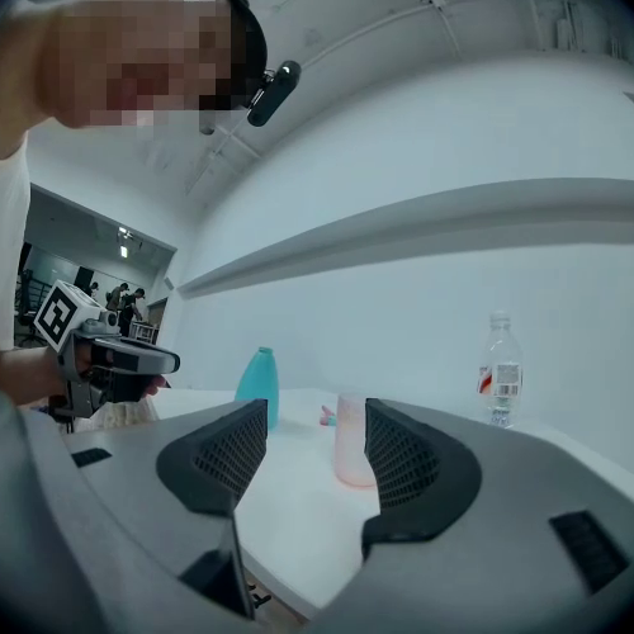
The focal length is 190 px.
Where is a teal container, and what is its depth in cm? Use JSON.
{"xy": [260, 381], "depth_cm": 30.7}
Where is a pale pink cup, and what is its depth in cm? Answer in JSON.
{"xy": [354, 471], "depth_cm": 16.7}
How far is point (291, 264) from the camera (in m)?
1.222
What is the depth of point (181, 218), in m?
2.898
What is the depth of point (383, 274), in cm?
78.3
